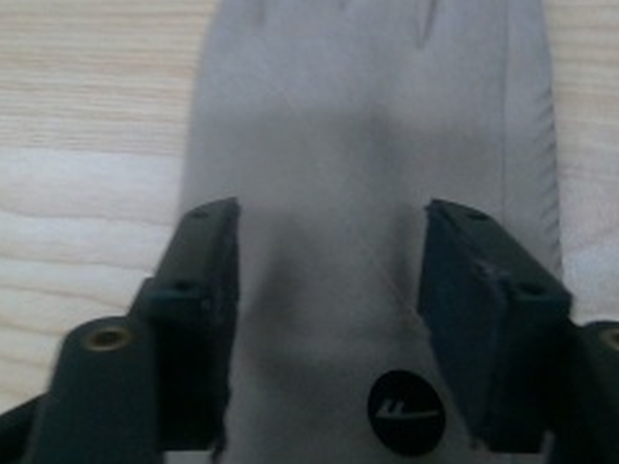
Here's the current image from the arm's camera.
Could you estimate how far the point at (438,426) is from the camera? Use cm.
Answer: approx. 10 centimetres
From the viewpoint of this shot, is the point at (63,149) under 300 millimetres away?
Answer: yep
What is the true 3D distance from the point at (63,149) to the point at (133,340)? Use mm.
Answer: approx. 98 millimetres
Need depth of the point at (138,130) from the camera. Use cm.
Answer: approx. 15 centimetres
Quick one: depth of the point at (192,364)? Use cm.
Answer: approx. 7 centimetres
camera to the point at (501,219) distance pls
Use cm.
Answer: approx. 12 centimetres
